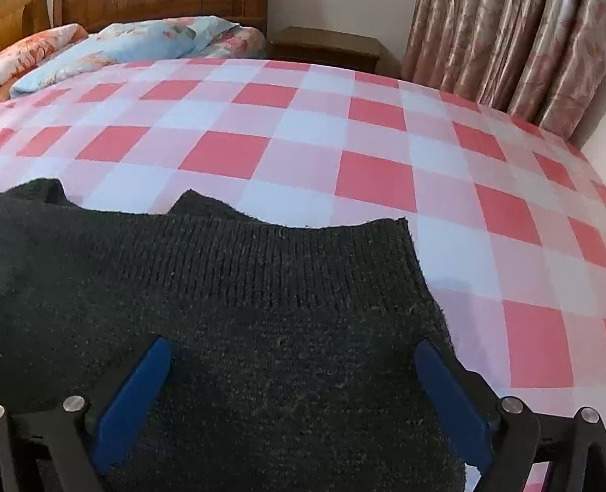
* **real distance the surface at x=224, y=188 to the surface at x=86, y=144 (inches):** 6.1
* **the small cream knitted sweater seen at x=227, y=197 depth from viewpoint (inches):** not in the image
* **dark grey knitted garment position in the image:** x=244, y=279
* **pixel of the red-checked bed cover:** x=398, y=176
